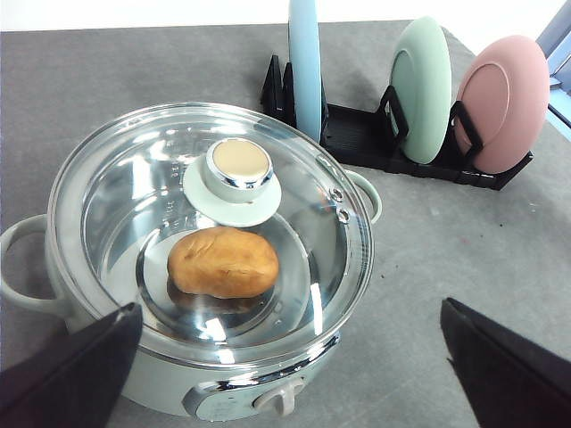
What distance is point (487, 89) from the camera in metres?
0.597

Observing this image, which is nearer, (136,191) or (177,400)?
(177,400)

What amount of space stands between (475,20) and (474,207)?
774mm

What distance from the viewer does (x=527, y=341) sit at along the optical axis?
0.280 feet

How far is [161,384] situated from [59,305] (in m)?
0.083

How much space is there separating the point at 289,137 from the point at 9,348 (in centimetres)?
30.4

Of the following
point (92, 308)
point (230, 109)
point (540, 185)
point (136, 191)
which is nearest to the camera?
point (92, 308)

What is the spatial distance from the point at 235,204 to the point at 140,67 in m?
0.432

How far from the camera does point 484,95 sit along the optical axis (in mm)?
605

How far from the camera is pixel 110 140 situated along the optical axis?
324 millimetres

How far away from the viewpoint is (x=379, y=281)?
495mm

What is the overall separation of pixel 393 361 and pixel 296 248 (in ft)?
0.530

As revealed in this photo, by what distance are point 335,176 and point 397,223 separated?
219 mm

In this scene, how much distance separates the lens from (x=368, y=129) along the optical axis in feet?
2.204

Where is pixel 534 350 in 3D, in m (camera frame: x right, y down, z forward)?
(0.048, 0.028, 0.082)

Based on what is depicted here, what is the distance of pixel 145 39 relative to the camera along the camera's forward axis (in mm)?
649

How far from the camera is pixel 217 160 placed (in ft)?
0.877

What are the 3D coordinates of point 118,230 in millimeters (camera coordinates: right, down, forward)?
(-156, 15, 355)

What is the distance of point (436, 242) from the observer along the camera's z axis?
564 millimetres

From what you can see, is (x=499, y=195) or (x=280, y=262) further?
(x=499, y=195)

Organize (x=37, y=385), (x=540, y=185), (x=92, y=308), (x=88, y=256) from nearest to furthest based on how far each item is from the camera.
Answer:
(x=37, y=385)
(x=92, y=308)
(x=88, y=256)
(x=540, y=185)

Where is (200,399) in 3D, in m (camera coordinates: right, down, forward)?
(-0.063, 0.122, 0.266)

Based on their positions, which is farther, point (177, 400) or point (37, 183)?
point (37, 183)
